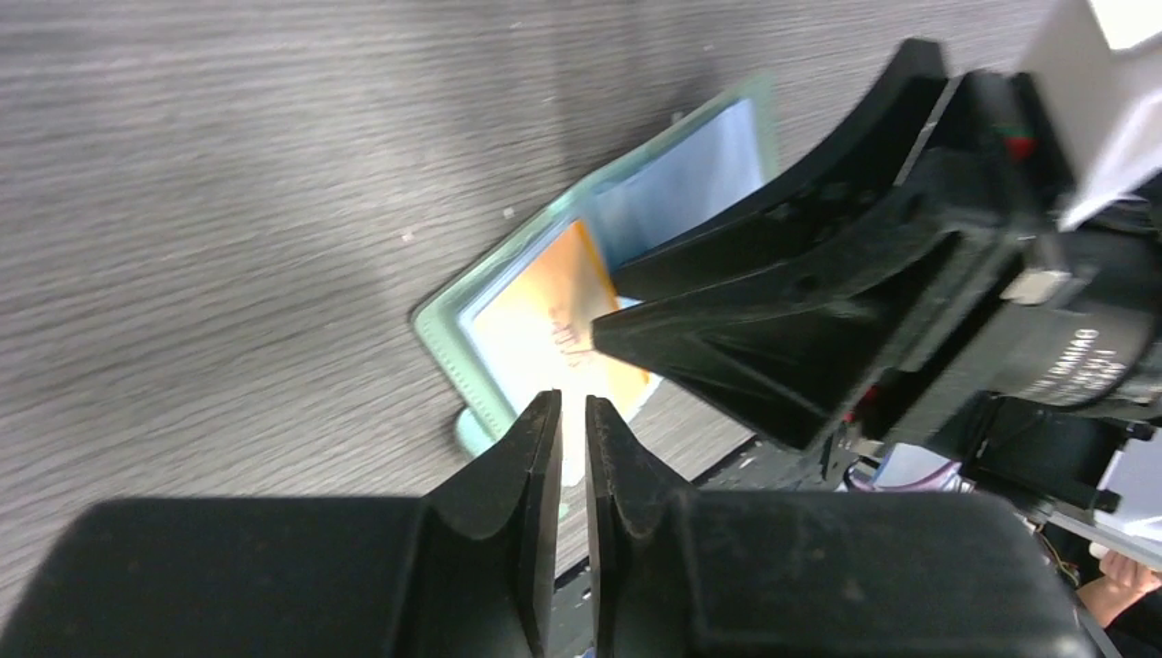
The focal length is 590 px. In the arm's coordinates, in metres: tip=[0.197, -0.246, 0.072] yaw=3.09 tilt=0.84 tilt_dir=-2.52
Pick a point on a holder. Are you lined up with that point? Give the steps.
Holder: at (443, 322)
Going straight down, the gripper lands at: (452, 337)
Error right in the picture ~ -0.002 m
Error up in the picture ~ 0.005 m
Picture right, in the arm's axes = (cos(yaw), sin(yaw)) = (cos(3.09), sin(3.09)) = (-0.999, 0.052)
Picture up, in the arm's axes = (-sin(yaw), cos(yaw)) = (-0.052, -0.999)
Move = error right * picture right + error up * picture up = -0.002 * (-0.999, 0.052) + 0.005 * (-0.052, -0.999) = (0.002, -0.005) m
Goal = tip + move = (0.197, -0.246) + (0.002, -0.005) = (0.199, -0.251) m
Distance to move = sqrt(0.002**2 + (-0.005)**2) = 0.005 m
Lined up (within 0.02 m)? 0.005 < 0.02, so yes
